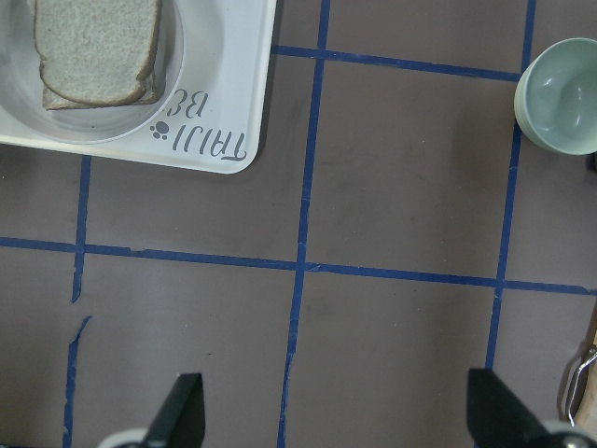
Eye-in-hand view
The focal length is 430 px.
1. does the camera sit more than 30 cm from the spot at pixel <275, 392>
Yes.
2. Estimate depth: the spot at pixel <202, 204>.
The camera is 49 cm from the spot at pixel <202, 204>.
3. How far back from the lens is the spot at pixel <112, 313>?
48 cm, roughly.
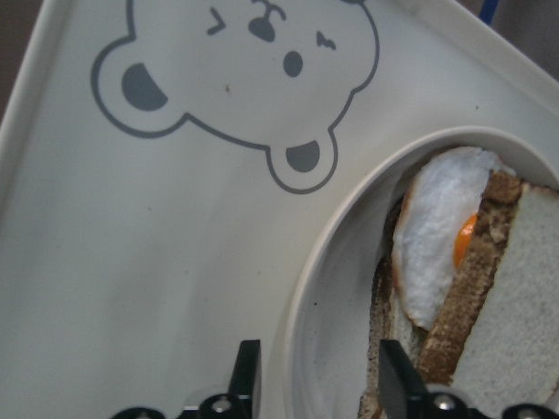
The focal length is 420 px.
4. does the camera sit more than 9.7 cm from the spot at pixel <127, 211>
Yes.
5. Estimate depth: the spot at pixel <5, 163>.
The camera is 16 cm from the spot at pixel <5, 163>.
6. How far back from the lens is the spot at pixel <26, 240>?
16 cm, roughly.
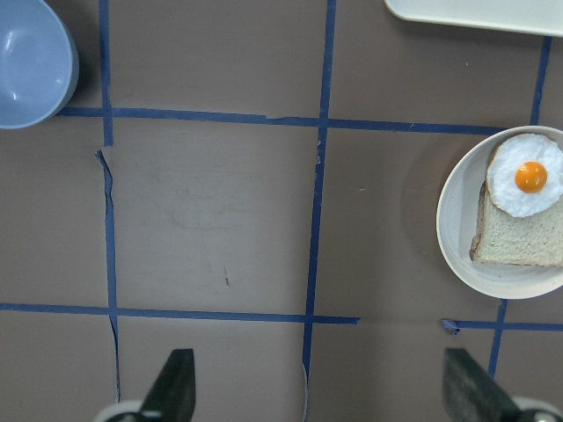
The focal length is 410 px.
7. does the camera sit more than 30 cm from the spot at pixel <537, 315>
Yes.
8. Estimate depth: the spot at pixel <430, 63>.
The camera is 45 cm from the spot at pixel <430, 63>.
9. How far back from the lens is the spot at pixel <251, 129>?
46 cm, roughly.
